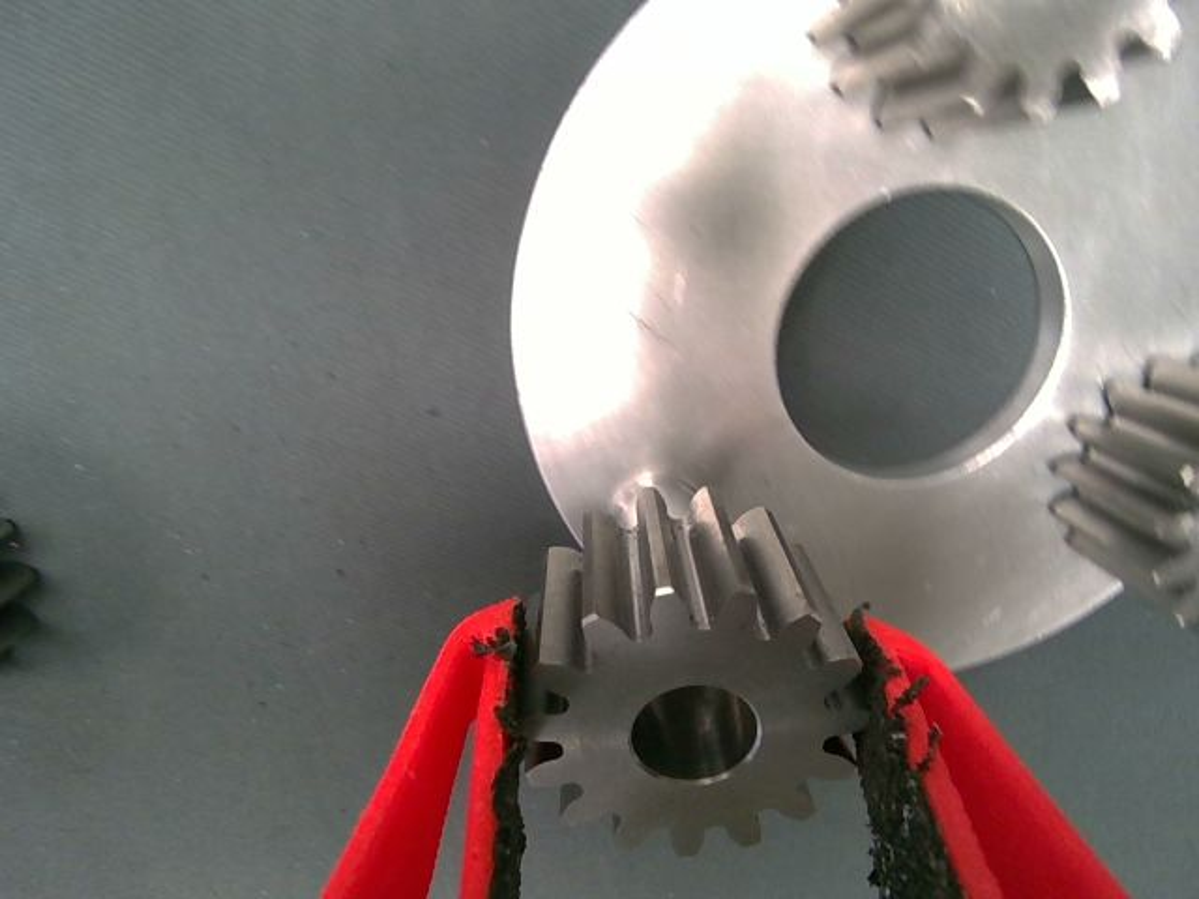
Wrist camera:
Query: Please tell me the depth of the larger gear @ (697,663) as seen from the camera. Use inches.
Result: About 3.2 inches
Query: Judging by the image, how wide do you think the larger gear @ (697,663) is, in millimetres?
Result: About 36 millimetres
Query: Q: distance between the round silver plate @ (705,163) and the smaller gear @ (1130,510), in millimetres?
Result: About 90 millimetres
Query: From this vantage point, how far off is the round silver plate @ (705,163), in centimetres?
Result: About 11.2 centimetres
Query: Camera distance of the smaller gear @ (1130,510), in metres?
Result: About 0.119 metres
